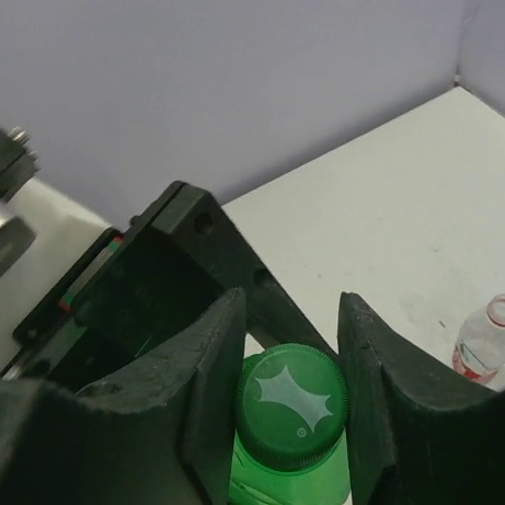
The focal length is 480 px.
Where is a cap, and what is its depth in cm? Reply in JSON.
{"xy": [293, 403], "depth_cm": 11.7}
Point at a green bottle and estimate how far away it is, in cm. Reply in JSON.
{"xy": [286, 444], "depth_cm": 11.4}
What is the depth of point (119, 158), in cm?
70.6
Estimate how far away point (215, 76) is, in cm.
69.1
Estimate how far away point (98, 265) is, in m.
0.168
